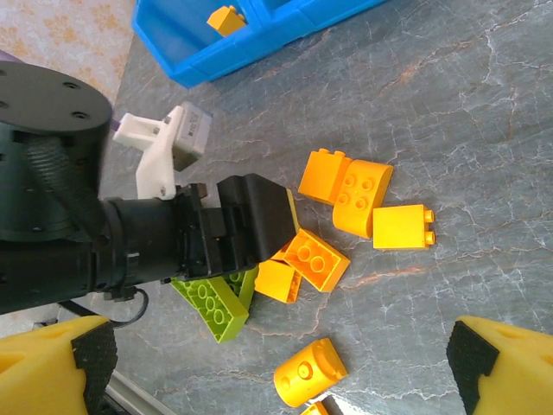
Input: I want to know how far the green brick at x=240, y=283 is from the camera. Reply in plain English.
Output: 32.8 cm from the camera.
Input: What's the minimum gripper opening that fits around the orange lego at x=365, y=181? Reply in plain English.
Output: 3.6 cm
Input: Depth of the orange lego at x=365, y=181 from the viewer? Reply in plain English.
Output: Close to 27.3 cm.
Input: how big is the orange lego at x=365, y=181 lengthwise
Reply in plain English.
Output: I'd say 6.0 cm.
